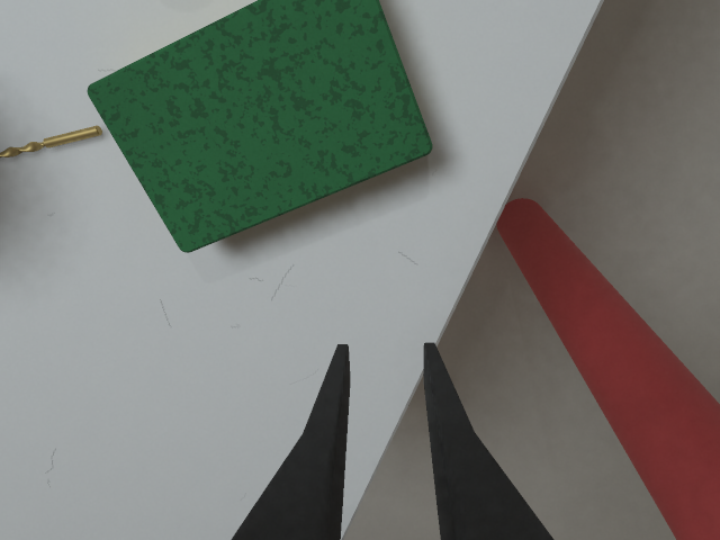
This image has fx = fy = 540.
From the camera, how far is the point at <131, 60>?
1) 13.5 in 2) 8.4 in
2

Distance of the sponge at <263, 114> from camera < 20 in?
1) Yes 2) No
1

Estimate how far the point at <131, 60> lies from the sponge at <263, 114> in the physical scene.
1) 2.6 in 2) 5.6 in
1

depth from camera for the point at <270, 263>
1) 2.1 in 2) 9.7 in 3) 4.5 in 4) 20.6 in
2

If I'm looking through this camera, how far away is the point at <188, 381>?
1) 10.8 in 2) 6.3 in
1

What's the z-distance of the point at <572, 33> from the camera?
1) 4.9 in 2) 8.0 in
2

